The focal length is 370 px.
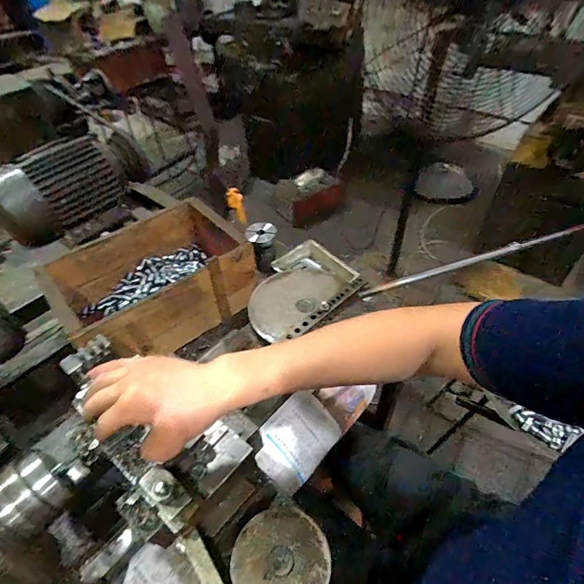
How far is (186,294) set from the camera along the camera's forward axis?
688mm

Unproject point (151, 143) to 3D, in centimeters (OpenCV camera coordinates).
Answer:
(-86.1, -90.0, 241.1)

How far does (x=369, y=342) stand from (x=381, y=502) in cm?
35.9

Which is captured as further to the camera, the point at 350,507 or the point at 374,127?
the point at 374,127

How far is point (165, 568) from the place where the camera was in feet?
1.55

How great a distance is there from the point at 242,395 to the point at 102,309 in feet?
1.96

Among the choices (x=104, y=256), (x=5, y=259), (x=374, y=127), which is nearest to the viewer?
(x=104, y=256)

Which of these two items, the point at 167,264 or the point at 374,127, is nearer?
the point at 167,264

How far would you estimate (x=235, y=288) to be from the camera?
78.2 centimetres

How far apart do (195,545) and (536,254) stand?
0.79 meters

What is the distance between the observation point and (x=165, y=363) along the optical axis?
33.5 centimetres

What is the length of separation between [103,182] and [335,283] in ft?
2.08

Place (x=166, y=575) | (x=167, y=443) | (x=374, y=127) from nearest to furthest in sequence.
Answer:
(x=167, y=443)
(x=166, y=575)
(x=374, y=127)

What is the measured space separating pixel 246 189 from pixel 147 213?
4.558ft

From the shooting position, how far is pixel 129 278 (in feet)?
2.75

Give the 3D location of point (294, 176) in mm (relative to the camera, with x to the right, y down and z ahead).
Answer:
(17, -706, 2431)

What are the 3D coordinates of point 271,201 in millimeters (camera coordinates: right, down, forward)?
(-134, -586, 2552)

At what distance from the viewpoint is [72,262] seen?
78.7cm

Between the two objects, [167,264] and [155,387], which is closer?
[155,387]

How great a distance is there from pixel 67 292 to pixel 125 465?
51.9cm

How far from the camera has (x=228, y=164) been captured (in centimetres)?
257.8

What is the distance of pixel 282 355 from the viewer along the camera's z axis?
1.125 ft

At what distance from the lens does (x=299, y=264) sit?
88.0 cm
